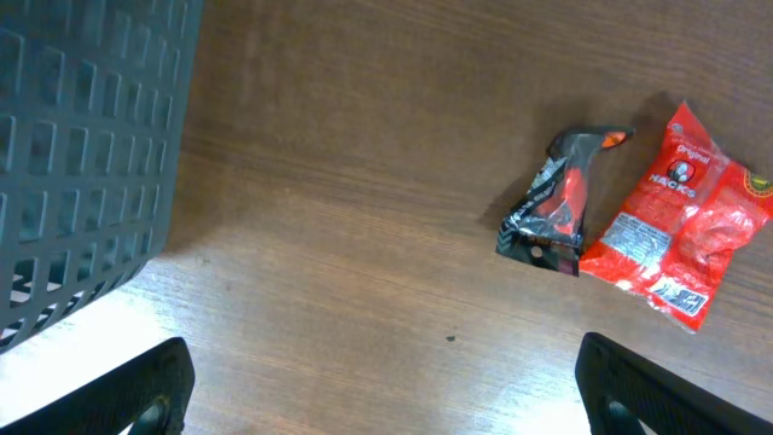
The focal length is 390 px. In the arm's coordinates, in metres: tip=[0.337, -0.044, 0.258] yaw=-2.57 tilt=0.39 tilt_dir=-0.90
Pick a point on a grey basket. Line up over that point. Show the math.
Grey basket: at (98, 53)
Spot straight below the gripper: (399, 236)
Offset right in the picture ≈ -0.173 m
Offset up in the picture ≈ 0.119 m
Picture right, in the arm's axes = (cos(yaw), sin(yaw)) = (cos(-2.57), sin(-2.57)) = (-0.841, -0.541)
Picture up, in the arm's axes = (-sin(yaw), cos(yaw)) = (0.541, -0.841)
Move = offset right × picture right + offset up × picture up = -0.173 × (-0.841, -0.541) + 0.119 × (0.541, -0.841) = (0.210, -0.006) m
New position = tip + move = (0.337, -0.044) + (0.210, -0.006) = (0.547, -0.050) m
Length of the move = √(0.210² + (-0.006)²) = 0.210 m
Lined up before moving (within 0.02 m)? 0.210 ≥ 0.02, so no
